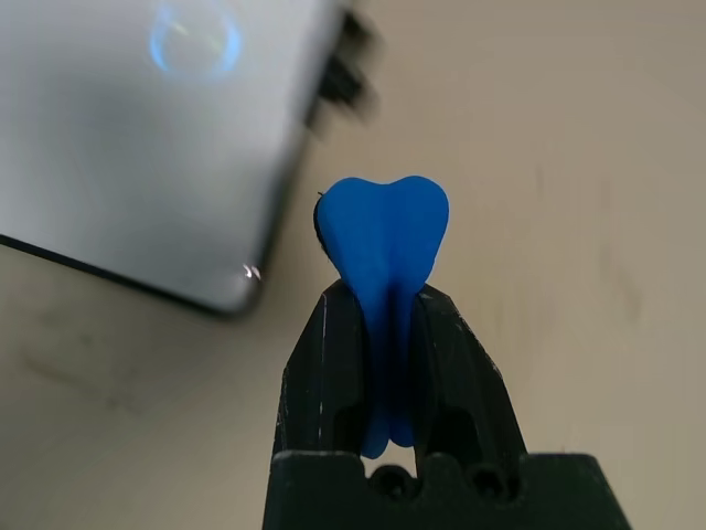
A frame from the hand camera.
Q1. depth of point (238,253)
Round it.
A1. 18 cm

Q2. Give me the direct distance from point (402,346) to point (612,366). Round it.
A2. 17 cm

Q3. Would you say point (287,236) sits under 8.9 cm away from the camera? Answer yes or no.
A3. no

